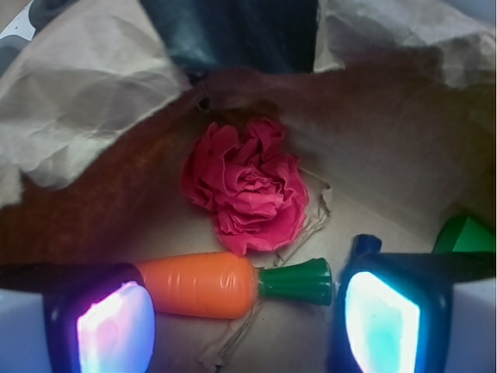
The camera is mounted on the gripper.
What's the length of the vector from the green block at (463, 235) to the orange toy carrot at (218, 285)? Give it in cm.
12.5 centimetres.

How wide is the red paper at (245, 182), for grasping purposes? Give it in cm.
5.1 centimetres.

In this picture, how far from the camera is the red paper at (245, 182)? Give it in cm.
10.0 centimetres.

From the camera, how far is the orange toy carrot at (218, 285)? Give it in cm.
10.6 centimetres.

